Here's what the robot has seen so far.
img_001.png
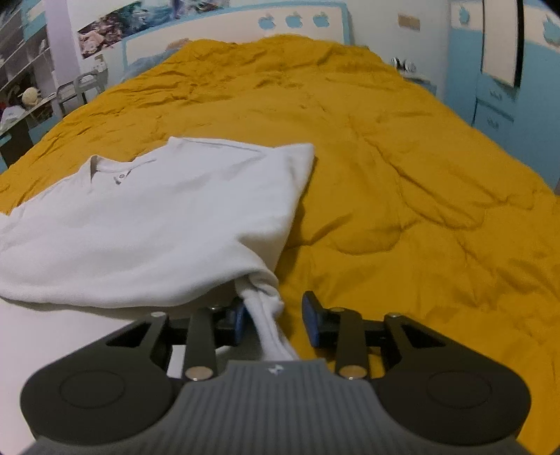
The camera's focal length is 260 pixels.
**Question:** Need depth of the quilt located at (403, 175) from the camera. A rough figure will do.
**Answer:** That's 10in.

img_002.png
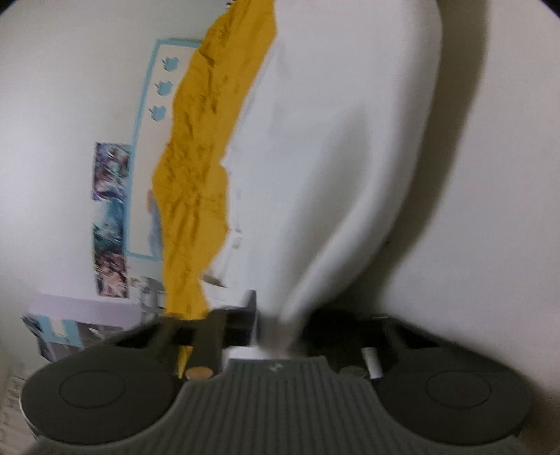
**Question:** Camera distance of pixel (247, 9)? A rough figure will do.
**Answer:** I'd say 19in.

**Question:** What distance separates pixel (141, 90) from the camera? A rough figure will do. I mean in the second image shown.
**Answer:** Looks like 51in.

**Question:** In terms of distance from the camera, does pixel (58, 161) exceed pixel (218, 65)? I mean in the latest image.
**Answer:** yes

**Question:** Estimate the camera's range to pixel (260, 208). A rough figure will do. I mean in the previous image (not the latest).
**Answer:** Approximately 6in.

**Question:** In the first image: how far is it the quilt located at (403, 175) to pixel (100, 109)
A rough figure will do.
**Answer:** Looks like 44in.

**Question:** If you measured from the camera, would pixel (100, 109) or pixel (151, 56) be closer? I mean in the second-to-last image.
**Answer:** The closer one is pixel (100, 109).

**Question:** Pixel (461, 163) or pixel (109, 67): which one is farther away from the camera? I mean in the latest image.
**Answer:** Looks like pixel (109, 67).

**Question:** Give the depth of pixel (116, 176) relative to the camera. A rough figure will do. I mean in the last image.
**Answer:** Roughly 58in from the viewpoint.

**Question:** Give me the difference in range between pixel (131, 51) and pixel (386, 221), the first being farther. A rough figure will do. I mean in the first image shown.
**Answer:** Pixel (131, 51) is 42in farther back.

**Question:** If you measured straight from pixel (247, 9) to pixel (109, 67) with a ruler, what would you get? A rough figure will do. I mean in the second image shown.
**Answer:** My estimate is 50in.

